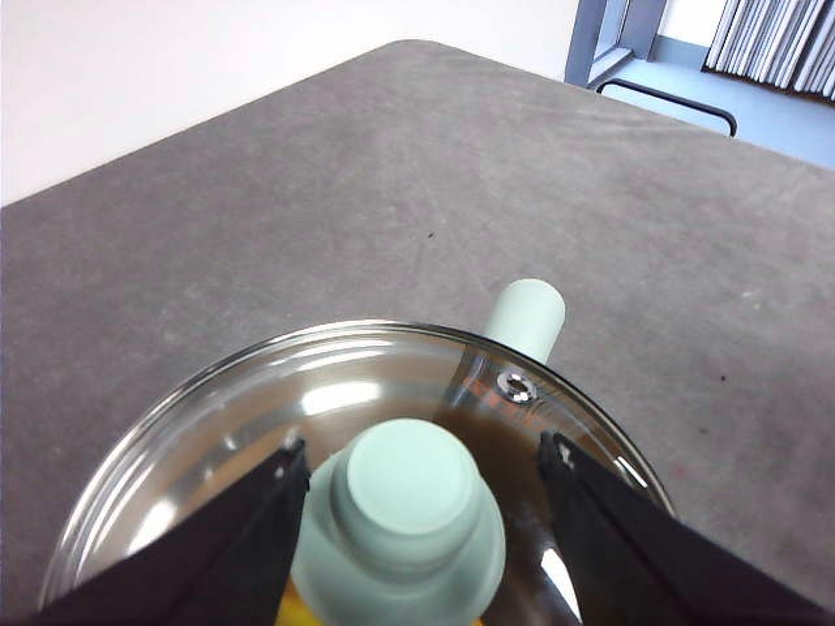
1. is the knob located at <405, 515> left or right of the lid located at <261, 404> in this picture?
Right.
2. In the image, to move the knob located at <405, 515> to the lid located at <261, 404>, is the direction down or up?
Up.
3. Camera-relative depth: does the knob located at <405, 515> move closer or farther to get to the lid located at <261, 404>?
Farther.
